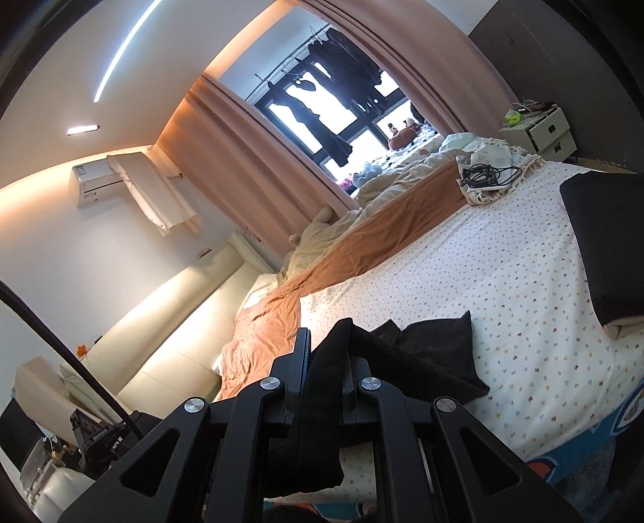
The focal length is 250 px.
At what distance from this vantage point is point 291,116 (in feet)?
7.091

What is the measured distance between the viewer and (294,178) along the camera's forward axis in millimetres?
1883

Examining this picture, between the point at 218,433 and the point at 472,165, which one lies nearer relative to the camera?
the point at 218,433

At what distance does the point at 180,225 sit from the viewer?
188.7cm

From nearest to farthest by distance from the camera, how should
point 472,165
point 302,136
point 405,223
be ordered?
point 472,165 → point 405,223 → point 302,136

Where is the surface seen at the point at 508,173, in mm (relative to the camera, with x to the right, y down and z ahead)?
(653, -360, 656)

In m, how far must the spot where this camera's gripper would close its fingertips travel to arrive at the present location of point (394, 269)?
0.787

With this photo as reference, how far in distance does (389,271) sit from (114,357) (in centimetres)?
138.5

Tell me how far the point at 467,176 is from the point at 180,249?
76.47 inches

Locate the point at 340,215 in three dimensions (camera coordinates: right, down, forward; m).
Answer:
(0.149, -0.474, 1.915)

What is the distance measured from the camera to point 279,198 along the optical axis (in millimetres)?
1978

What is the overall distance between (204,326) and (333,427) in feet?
5.165

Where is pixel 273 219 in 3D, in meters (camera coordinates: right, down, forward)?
(-0.393, -0.481, 2.078)

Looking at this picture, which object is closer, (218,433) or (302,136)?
(218,433)

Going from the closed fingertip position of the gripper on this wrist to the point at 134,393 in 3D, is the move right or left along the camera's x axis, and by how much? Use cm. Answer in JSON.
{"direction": "left", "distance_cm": 92.2}

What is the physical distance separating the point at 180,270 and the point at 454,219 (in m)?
1.760

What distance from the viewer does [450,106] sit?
130.7 centimetres

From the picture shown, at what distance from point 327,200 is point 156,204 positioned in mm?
1294

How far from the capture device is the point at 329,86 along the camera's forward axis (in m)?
1.900

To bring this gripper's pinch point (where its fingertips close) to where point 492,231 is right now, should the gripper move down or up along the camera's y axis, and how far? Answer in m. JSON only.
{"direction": "up", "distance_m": 0.159}

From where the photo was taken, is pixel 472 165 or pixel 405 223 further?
pixel 405 223

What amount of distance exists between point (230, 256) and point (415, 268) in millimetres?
1657

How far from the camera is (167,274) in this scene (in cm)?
159.5

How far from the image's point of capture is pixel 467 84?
1.185 m

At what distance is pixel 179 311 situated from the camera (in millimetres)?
1402

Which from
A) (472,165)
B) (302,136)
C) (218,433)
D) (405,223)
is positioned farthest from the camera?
(302,136)

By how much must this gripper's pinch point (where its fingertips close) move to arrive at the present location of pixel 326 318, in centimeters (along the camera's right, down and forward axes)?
(2.1, 12.4, 84.2)
